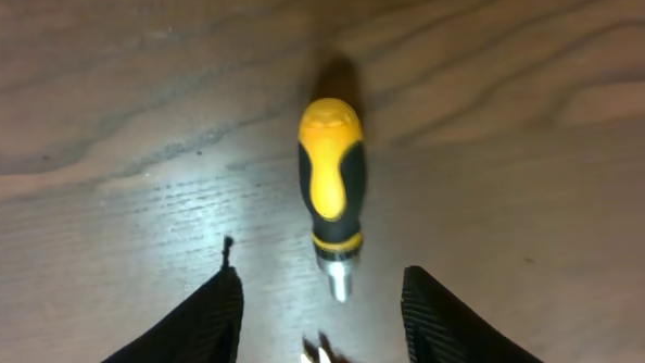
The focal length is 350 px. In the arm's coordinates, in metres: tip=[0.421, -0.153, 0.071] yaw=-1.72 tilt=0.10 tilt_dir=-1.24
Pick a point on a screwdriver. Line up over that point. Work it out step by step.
Screwdriver: at (332, 189)
Where the gripper would land: (308, 199)
Error right in the picture ≈ 0.009 m
Error up in the picture ≈ 0.006 m
Picture right, in the arm's axes = (cos(yaw), sin(yaw)) = (cos(-1.72), sin(-1.72)) = (-0.149, -0.989)
Picture up, in the arm's axes = (-sin(yaw), cos(yaw)) = (0.989, -0.149)
Move = error right · picture right + error up · picture up = 0.009 · (-0.149, -0.989) + 0.006 · (0.989, -0.149) = (0.005, -0.010) m
Goal = tip + move = (0.421, -0.153) + (0.005, -0.010) = (0.426, -0.163) m
Distance to move = √(0.005² + (-0.010)²) = 0.011 m
Lined up before moving (within 0.02 m)? 0.011 < 0.02, so yes
